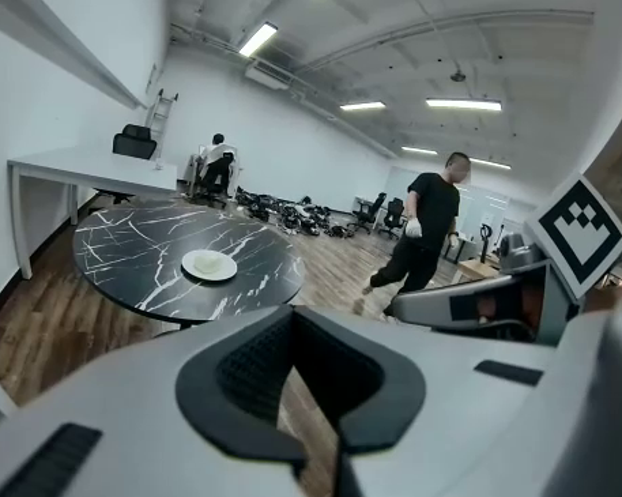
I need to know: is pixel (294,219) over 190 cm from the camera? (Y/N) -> Y
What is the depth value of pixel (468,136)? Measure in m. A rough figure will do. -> Maybe 4.75 m.
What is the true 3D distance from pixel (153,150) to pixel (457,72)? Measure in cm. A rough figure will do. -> Looks like 392 cm.
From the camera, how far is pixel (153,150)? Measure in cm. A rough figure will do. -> Depth: 178 cm.
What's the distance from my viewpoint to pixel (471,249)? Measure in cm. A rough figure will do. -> About 530 cm from the camera.
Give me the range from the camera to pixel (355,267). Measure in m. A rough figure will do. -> Roughly 2.96 m.
